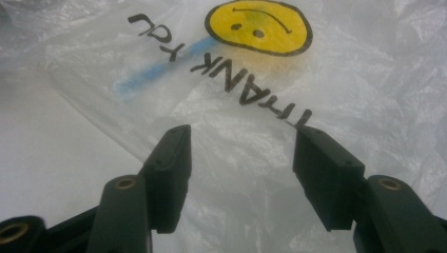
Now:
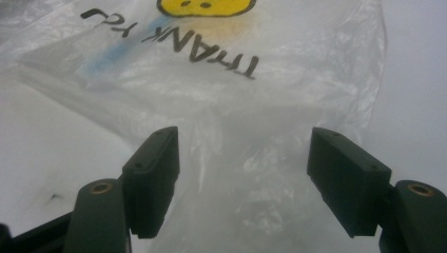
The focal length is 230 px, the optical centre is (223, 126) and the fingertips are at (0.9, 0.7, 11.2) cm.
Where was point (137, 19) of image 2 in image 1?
[184, 39]
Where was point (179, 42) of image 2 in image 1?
[231, 79]
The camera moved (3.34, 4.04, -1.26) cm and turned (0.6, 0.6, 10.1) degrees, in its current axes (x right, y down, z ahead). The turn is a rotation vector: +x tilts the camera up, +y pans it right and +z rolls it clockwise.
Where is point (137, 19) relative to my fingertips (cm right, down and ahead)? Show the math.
Same point in image 1: (184, 39)
Lens distortion: small
Corrected for the turn = (184, 39) rotated by (-0.6, -0.6, -10.1) degrees = (167, 50)
Disparity in y = 50 − 19 = 31 px
Pixels from centre = 50 − 126 = -76 px
Depth = (focal length × move down − pixels from centre × move ahead) ÷ disparity = (230 × 4.04 − (-76) × (-1.26)) ÷ 31 = (929.2 − 95.76) ÷ 31 = 833.44 ÷ 31 = 26.9 cm
Right of the camera ≈ -10.1 cm
Down from the camera ≈ -12.7 cm
Offset = (right, down, depth) − fingertips = (-10.1, -12.7, 26.9) − (0.9, 0.7, 11.2) = (-11.0, -13.4, 15.7) cm
Is that point where the fingertips would close? no
